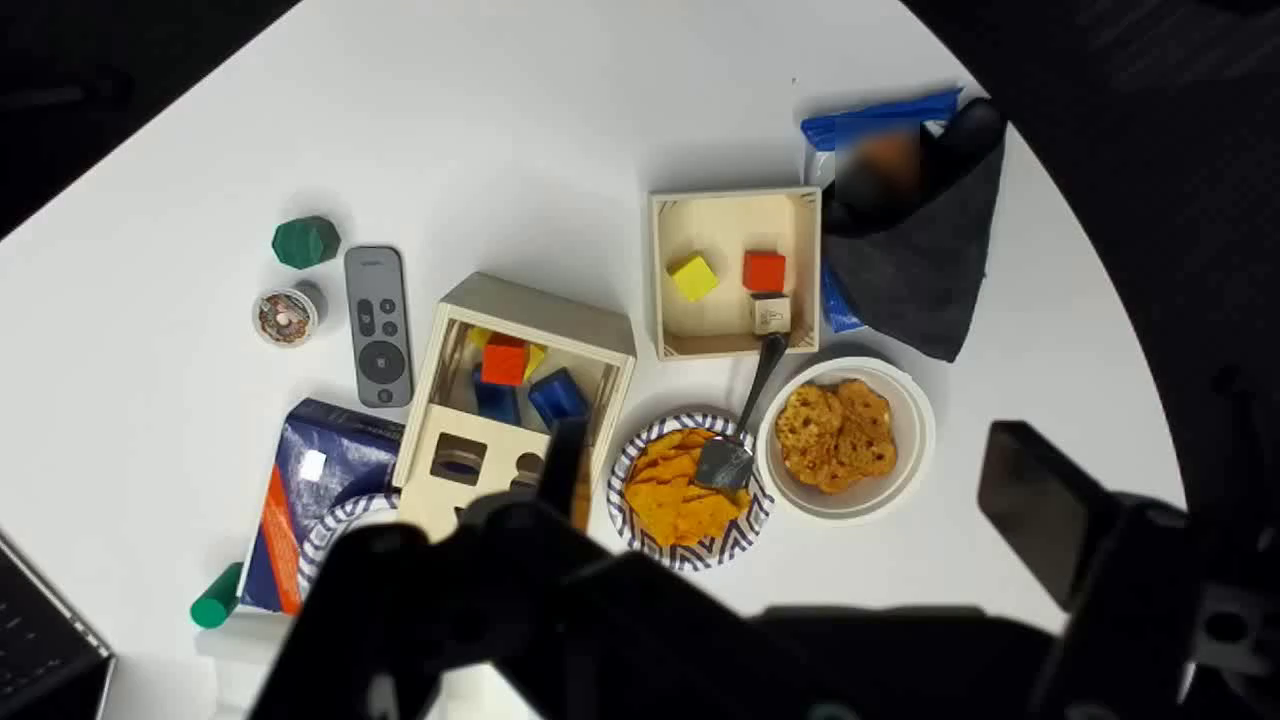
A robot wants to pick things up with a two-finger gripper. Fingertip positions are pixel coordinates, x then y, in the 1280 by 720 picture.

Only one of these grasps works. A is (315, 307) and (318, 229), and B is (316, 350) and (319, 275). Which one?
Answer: B

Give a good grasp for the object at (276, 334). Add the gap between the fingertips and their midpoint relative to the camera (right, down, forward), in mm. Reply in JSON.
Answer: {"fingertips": [[276, 273], [321, 348]], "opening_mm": 70, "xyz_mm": [-286, -43, 609]}

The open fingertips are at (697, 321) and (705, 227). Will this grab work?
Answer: Yes

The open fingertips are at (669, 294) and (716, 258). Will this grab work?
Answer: Yes

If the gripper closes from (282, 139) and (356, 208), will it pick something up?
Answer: No

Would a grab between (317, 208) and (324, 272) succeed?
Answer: Yes

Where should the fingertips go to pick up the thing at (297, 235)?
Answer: [[277, 205], [349, 272]]

